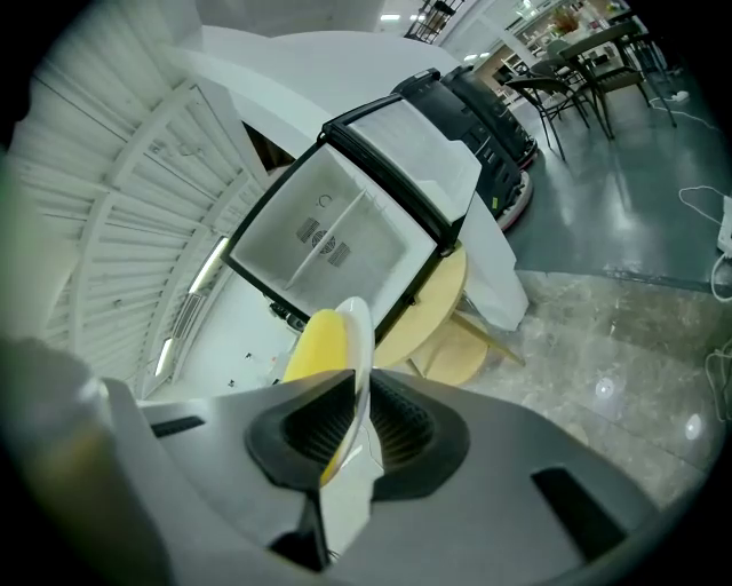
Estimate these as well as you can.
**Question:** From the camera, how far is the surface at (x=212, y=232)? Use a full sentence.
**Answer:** The surface at (x=212, y=232) has a depth from the camera of 239.3 centimeters.

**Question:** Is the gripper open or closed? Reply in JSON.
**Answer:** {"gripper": "closed"}

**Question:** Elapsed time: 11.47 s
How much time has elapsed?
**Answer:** The elapsed time is 11.47 s.

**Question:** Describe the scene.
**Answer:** A gripper holds a thin white object, with something yellow beside it, in front of an open box with a dark rim and a pale interior. The box is by a round wooden table or stool in a large indoor space with a white ceiling. Dark chairs and a table stand in the background on a shiny floor.

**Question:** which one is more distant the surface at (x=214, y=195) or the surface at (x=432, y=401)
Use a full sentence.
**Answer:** Of the surface at (x=214, y=195) and the surface at (x=432, y=401), the one farther from the camera is the surface at (x=214, y=195).

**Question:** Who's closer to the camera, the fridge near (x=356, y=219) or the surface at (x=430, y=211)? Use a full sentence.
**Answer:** Comparing the fridge near (x=356, y=219) with the surface at (x=430, y=211), the nearer to the camera is the surface at (x=430, y=211).

